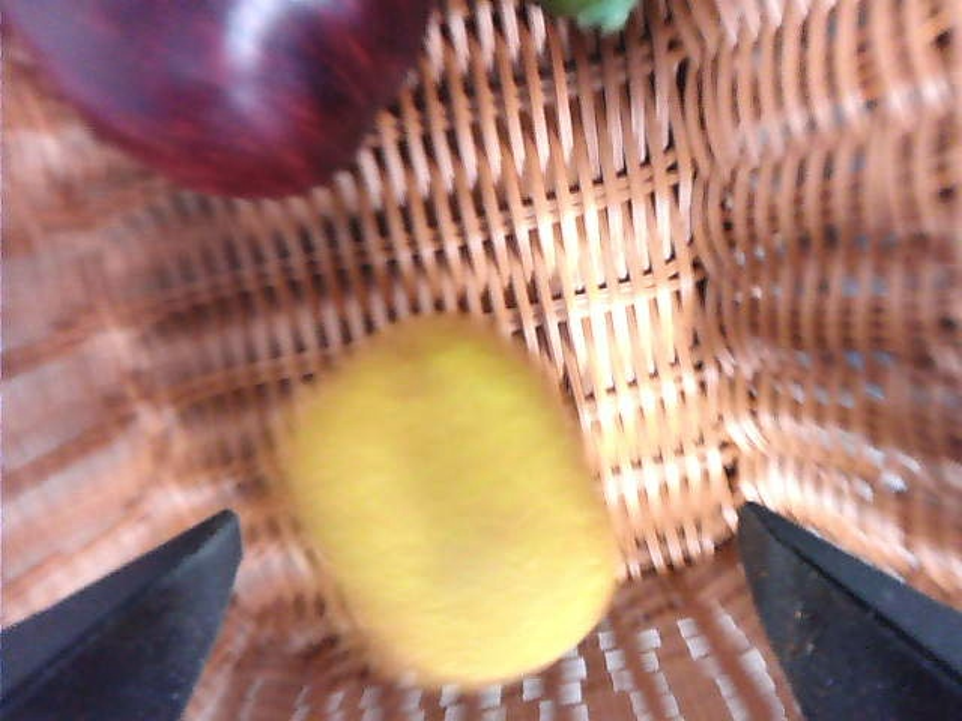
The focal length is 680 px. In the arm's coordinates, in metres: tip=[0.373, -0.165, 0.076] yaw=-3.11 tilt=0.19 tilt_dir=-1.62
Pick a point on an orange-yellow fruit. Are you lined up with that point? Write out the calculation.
Orange-yellow fruit: at (453, 503)
Spot straight below the gripper: (498, 525)
Error right in the picture ~ -0.008 m
Error up in the picture ~ 0.007 m
Picture right, in the arm's axes = (cos(yaw), sin(yaw)) = (cos(-3.11), sin(-3.11)) = (-1.000, -0.032)
Picture up, in the arm's axes = (-sin(yaw), cos(yaw)) = (0.032, -1.000)
Move = error right * picture right + error up * picture up = -0.008 * (-1.000, -0.032) + 0.007 * (0.032, -1.000) = (0.008, -0.007) m
Goal = tip + move = (0.373, -0.165) + (0.008, -0.007) = (0.381, -0.172) m
Length of the move = sqrt(0.008**2 + (-0.007)**2) = 0.011 m
Lined up (within 0.02 m)? 0.011 < 0.02, so yes
